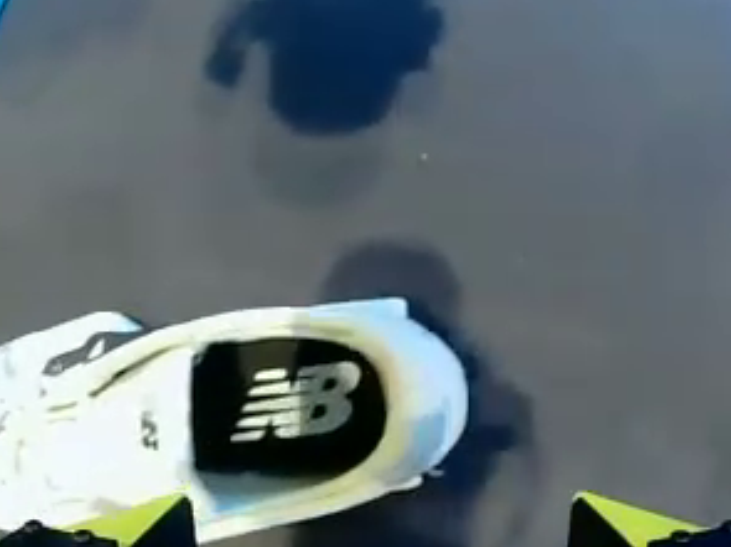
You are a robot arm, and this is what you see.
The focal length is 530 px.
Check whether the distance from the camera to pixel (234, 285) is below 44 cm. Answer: Yes.
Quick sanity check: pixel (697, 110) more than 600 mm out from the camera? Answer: No.
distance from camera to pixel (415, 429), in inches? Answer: Approximately 5.5 in.
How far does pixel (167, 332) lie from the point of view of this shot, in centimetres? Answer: Approximately 17.0 cm.
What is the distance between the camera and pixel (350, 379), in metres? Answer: Approximately 0.209 m.
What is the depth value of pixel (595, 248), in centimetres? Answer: Approximately 26.5 cm.
